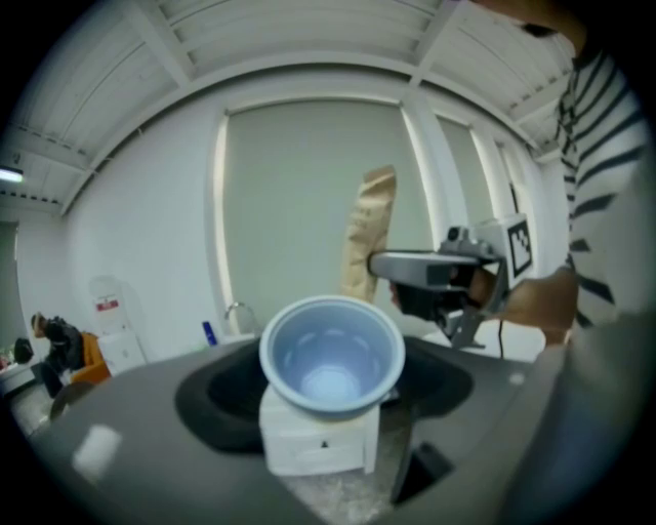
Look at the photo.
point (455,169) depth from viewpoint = 34.5 inches
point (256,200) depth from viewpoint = 36.2 inches
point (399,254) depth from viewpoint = 5.1 inches
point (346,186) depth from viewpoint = 38.5 inches
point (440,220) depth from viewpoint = 38.5 inches
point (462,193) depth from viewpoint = 34.9 inches
